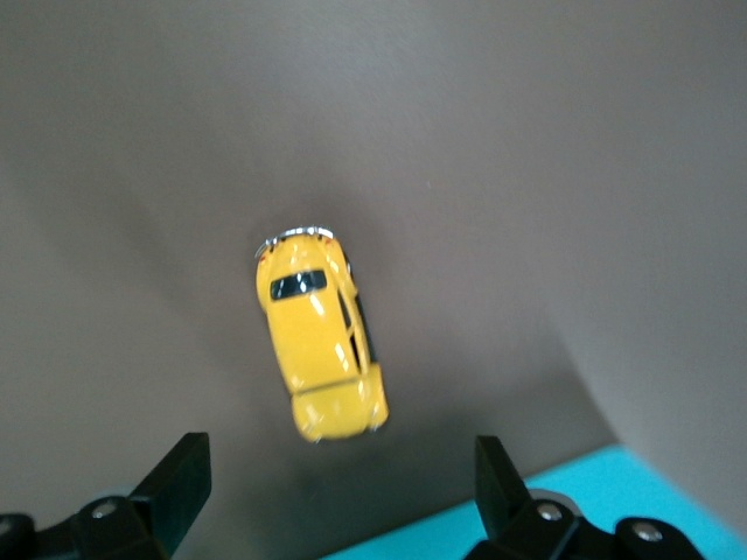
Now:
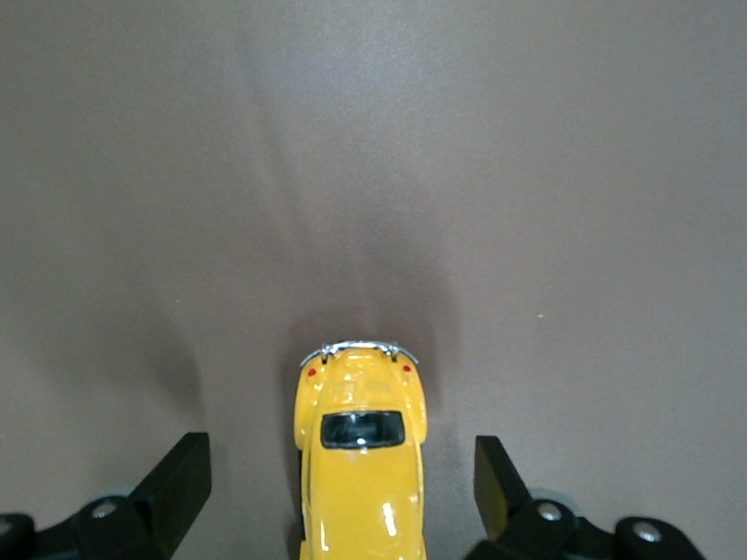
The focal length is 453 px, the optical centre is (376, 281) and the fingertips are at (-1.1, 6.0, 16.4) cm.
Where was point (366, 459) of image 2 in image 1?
[298, 304]
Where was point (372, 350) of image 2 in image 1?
[303, 235]
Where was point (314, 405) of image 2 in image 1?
[266, 279]
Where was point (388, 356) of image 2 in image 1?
[314, 237]
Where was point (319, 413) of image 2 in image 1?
[268, 282]
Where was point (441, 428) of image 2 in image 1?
[369, 287]
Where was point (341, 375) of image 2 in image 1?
[282, 255]
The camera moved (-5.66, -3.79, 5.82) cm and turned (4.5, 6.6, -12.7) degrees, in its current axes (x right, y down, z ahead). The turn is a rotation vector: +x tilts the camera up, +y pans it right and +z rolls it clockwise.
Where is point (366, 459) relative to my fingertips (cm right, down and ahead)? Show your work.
In image 1: (298, 304)
Lens distortion: small
Without the rotation = (298, 304) rotated by (-4.5, -6.6, 12.7) degrees = (235, 316)
Parallax in y = 316 − 459 = -143 px
Pixels from centre = 316 − 281 = 35 px
Depth = (focal length × move down − pixels from centre × move ahead) ÷ parallax = (453 × (-3.79) − 35 × 5.82) ÷ (-143) = (-1716.87 − 203.7) ÷ (-143) = -1920.57 ÷ (-143) = 13.4 cm
Right of the camera = (x − centre x) × depth ÷ focal length = (366 − 376) × 13.4 ÷ 453 = -0.3 cm
Down from the camera = (y − centre y) × depth ÷ focal length = (459 − 281) × 13.4 ÷ 453 = 5.3 cm
From the fingertips = (right, down, depth) − fingertips = (-0.3, 5.3, 13.4) − (-1.1, 6.0, 16.4) = (0.8, -0.7, -3.0) cm
Between the fingers? maybe
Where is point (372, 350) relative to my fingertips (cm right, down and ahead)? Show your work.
In image 1: (303, 235)
Lens distortion: small
Without the rotation = (303, 235) rotated by (-4.5, -6.6, 12.7) degrees = (258, 249)
Parallax in x = 258 − 372 = -114 px
Pixels from centre = 258 − 376 = -118 px
Depth = (focal length × move right − pixels from centre × move ahead) ÷ parallax = (453 × (-5.66) − (-118) × 5.82) ÷ (-114) = (-2563.98 − (-686.76)) ÷ (-114) = -1877.22 ÷ (-114) = 16.5 cm
Right of the camera = (x − centre x) × depth ÷ focal length = (372 − 376) × 16.5 ÷ 453 = -0.1 cm
Down from the camera = (y − centre y) × depth ÷ focal length = (350 − 281) × 16.5 ÷ 453 = 2.5 cm
From the fingertips = (right, down, depth) − fingertips = (-0.1, 2.5, 16.5) − (-1.1, 6.0, 16.4) = (1.0, -3.5, 0.1) cm
Between the fingers? no
